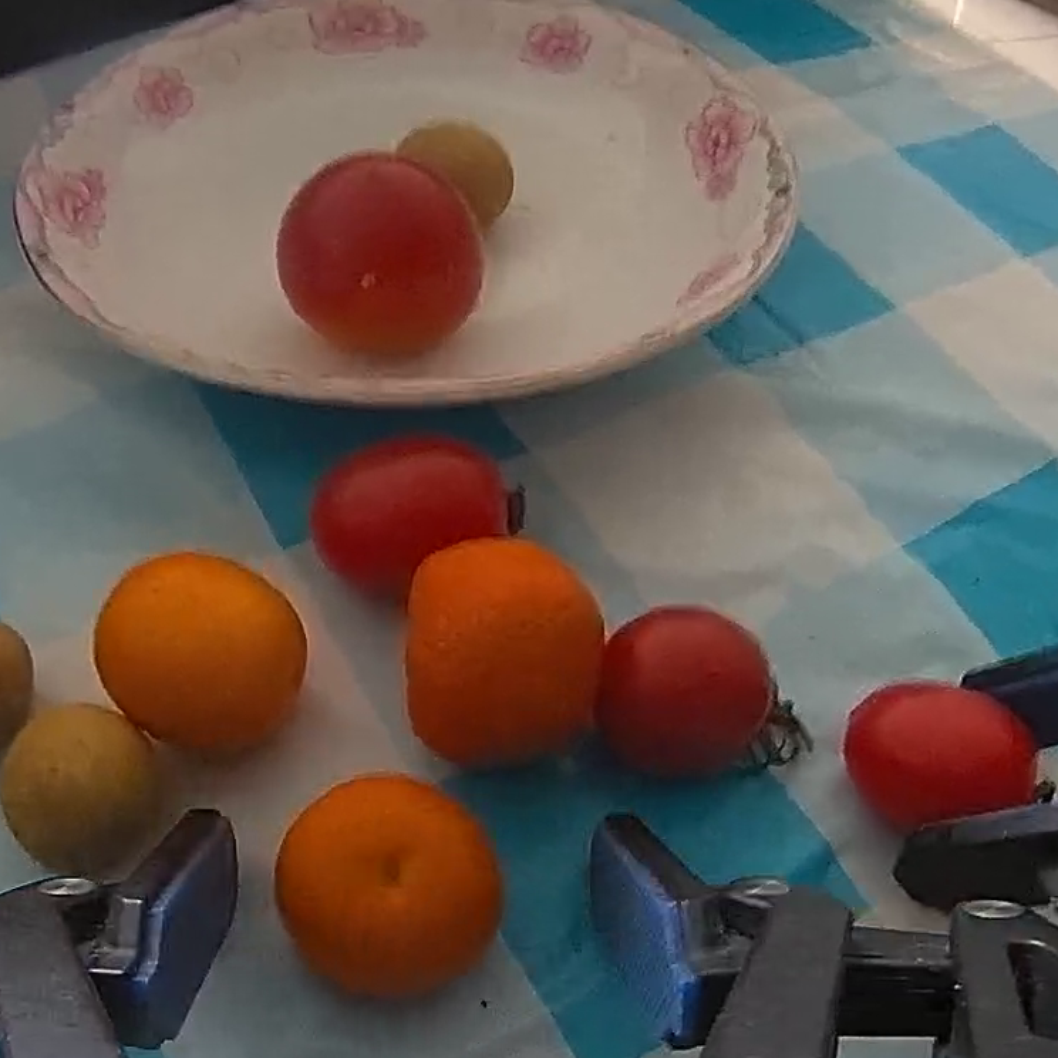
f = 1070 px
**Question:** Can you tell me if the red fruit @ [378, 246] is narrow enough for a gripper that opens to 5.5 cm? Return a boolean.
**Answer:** True

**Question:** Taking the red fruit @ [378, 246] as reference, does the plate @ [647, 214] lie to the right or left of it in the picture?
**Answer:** Right.

